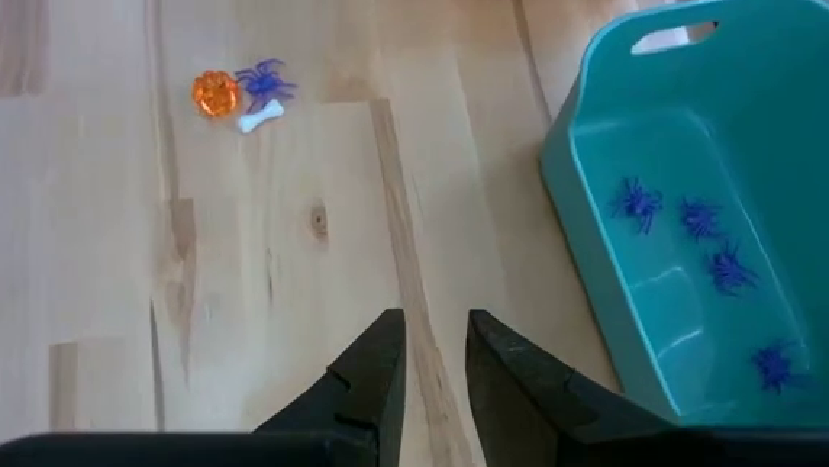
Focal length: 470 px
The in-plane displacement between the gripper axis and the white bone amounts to 3.5 inches to the left and 1.4 inches up.
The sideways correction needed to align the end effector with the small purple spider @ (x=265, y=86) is 3.3 inches to the left.
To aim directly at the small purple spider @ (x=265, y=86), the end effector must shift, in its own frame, up.
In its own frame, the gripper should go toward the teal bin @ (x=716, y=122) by 7.0 inches to the right and 1.3 inches up.
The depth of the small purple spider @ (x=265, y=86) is 10.0 inches.
